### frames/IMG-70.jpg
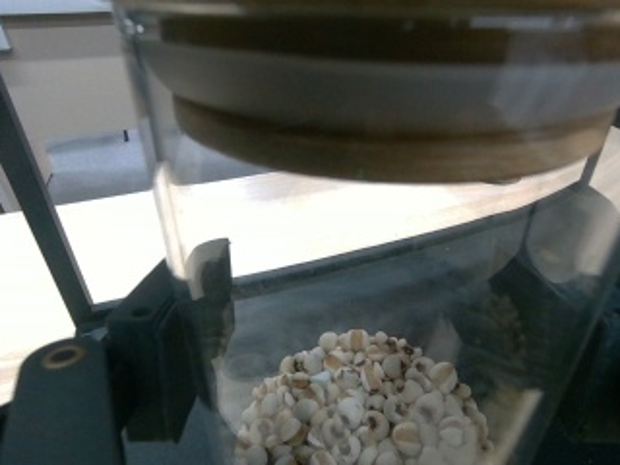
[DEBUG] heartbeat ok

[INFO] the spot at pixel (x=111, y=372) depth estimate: 0.070 meters
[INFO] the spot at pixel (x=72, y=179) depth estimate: 2.056 meters
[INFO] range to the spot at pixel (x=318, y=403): 0.075 meters
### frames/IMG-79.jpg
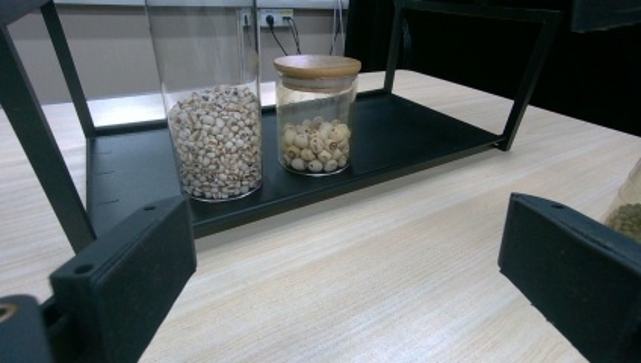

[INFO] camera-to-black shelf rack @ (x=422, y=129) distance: 0.415 meters
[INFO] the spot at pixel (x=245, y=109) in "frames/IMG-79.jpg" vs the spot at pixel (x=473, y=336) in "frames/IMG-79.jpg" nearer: The spot at pixel (x=473, y=336) in "frames/IMG-79.jpg"
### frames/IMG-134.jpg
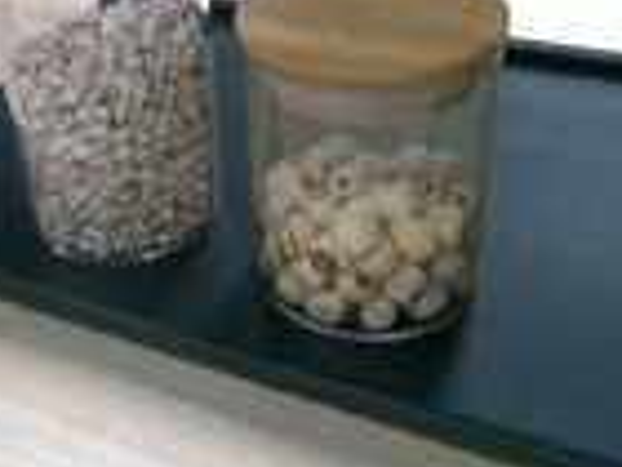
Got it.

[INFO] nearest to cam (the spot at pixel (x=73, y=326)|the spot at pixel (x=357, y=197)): The spot at pixel (x=357, y=197)
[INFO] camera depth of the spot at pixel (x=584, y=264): 0.318 meters
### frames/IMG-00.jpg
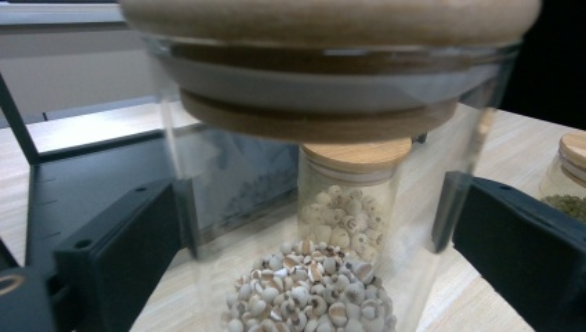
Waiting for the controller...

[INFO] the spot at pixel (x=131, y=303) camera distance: 0.069 meters
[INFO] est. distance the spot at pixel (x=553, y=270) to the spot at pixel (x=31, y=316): 0.099 meters
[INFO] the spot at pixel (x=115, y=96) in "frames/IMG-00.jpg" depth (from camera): 1.589 meters
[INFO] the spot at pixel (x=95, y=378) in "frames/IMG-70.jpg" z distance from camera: 0.062 meters
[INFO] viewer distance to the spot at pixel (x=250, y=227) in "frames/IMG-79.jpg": 0.235 meters
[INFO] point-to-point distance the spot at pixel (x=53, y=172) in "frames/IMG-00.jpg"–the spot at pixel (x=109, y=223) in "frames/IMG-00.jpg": 0.298 meters
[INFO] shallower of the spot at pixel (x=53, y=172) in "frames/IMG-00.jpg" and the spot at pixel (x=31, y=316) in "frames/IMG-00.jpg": The spot at pixel (x=31, y=316) in "frames/IMG-00.jpg"
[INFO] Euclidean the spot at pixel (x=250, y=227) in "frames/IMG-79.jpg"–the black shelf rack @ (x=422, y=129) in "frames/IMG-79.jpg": 0.273 meters
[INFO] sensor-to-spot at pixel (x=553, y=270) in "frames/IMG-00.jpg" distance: 0.064 meters
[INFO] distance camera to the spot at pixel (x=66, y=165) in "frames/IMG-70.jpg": 2.190 meters
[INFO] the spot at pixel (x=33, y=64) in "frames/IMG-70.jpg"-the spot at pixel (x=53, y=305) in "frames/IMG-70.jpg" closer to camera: The spot at pixel (x=53, y=305) in "frames/IMG-70.jpg"
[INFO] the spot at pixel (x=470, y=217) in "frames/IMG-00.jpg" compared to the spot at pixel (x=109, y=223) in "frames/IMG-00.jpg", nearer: The spot at pixel (x=109, y=223) in "frames/IMG-00.jpg"
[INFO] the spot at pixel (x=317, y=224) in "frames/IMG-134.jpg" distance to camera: 0.260 meters
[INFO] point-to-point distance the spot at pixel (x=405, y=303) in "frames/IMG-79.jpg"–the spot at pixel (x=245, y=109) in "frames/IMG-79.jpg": 0.157 meters
